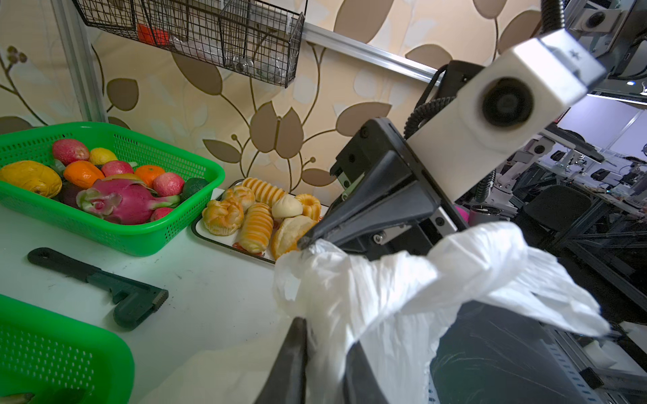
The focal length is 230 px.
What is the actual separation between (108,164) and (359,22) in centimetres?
62.9

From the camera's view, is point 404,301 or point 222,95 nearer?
point 404,301

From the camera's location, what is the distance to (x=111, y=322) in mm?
324

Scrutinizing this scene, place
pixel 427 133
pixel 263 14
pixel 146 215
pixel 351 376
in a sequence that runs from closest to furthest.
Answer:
pixel 351 376, pixel 427 133, pixel 146 215, pixel 263 14

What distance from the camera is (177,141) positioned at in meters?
0.650

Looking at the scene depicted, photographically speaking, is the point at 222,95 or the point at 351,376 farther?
the point at 222,95

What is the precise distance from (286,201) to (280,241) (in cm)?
10.2

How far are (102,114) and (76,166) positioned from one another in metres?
0.236

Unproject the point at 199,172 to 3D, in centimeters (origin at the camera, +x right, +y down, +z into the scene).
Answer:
(-30.4, -6.7, 55.4)

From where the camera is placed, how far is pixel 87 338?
0.753 ft

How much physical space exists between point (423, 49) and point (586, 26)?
0.331 meters

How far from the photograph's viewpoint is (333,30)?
1.666 ft

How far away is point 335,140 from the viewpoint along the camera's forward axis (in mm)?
641

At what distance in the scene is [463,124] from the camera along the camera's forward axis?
0.125m

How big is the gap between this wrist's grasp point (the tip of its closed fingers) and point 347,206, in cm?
5.6

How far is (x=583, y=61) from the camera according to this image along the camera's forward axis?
8.7 centimetres

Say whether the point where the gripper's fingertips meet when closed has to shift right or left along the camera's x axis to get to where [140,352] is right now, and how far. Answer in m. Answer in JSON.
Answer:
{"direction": "left", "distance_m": 0.249}

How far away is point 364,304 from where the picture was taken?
8.4cm

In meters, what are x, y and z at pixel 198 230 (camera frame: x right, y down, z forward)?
(-0.269, 0.059, 0.487)

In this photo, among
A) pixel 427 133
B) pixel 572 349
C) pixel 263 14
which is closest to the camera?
pixel 427 133

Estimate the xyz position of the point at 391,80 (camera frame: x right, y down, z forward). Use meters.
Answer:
(0.169, -0.281, 0.559)

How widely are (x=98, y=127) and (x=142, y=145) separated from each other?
4.11 inches

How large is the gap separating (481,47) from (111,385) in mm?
813

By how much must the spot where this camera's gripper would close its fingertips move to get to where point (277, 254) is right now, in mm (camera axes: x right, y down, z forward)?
(-97, 55, 391)

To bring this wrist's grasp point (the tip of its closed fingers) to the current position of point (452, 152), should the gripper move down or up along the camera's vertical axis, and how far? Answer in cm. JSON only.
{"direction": "up", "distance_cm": 7.9}

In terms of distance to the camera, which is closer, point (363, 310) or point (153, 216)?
point (363, 310)

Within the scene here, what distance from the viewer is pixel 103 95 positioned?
58.9 cm
